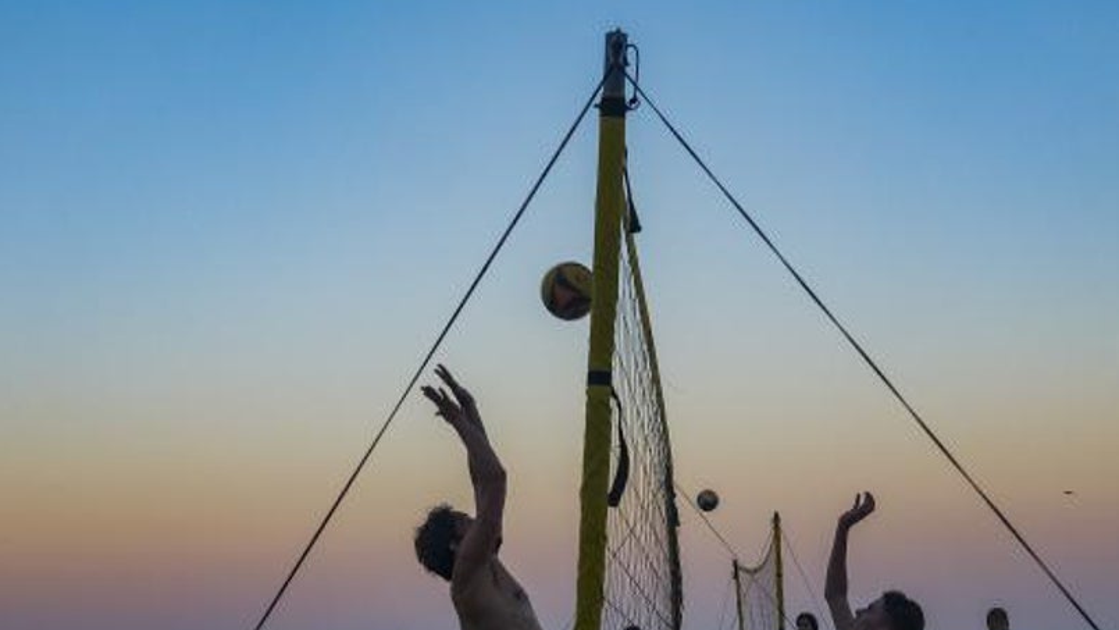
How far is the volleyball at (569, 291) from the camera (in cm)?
534.8
